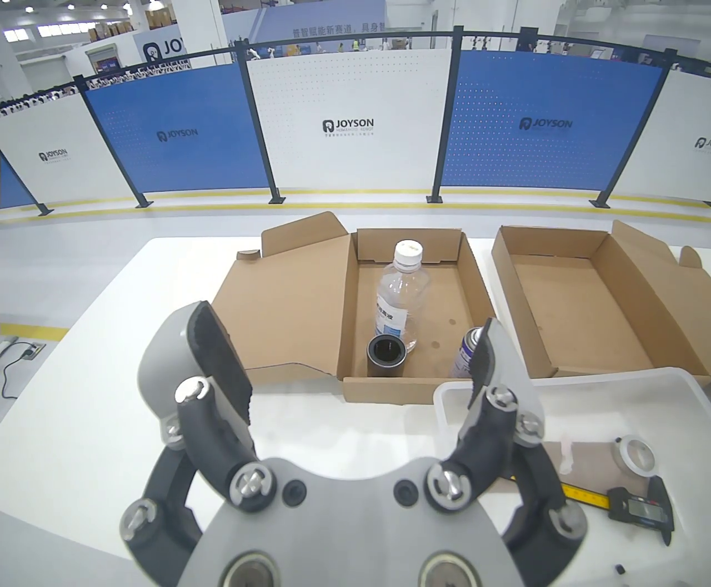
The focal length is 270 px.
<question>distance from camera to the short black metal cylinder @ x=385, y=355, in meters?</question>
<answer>0.354 m</answer>
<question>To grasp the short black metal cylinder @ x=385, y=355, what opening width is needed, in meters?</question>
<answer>0.050 m</answer>
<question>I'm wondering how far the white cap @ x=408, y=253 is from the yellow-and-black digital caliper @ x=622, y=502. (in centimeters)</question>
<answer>35.7 cm</answer>
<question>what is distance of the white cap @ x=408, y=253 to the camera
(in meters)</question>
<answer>0.286 m</answer>
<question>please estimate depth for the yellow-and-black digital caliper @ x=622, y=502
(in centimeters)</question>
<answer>25.1 cm</answer>
